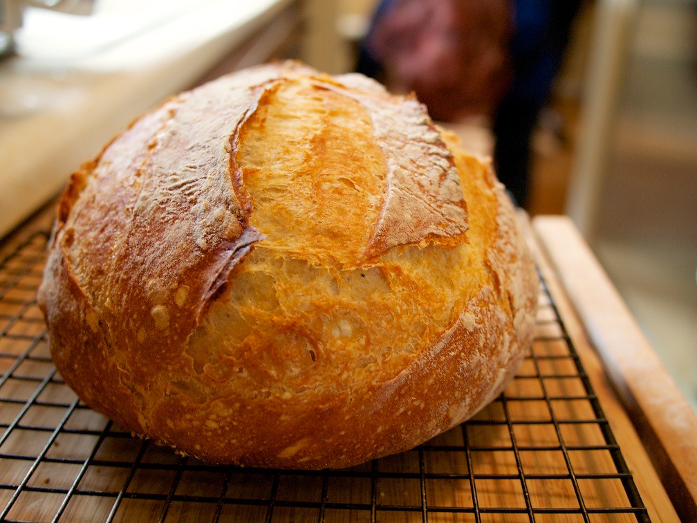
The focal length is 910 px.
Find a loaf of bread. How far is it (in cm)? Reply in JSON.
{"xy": [286, 275], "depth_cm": 39.2}
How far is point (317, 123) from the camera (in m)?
0.438
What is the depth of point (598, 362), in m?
0.505
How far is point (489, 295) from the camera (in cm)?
42.0
